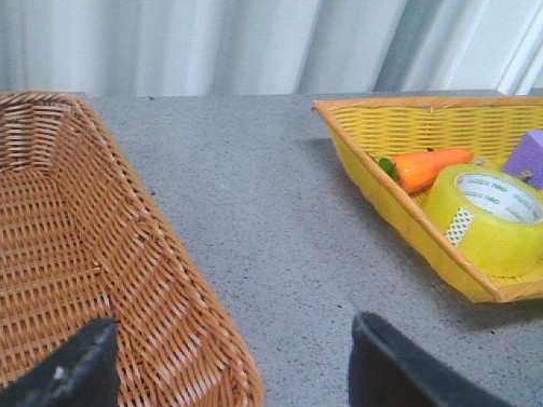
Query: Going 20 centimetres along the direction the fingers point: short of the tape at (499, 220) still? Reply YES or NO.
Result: YES
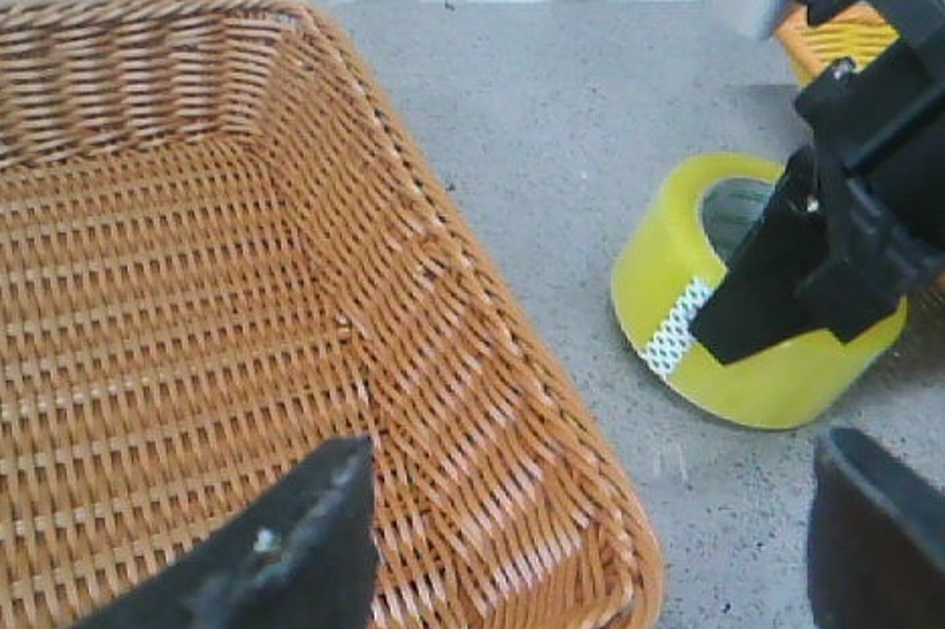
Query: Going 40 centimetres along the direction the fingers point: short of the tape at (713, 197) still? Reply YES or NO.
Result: NO
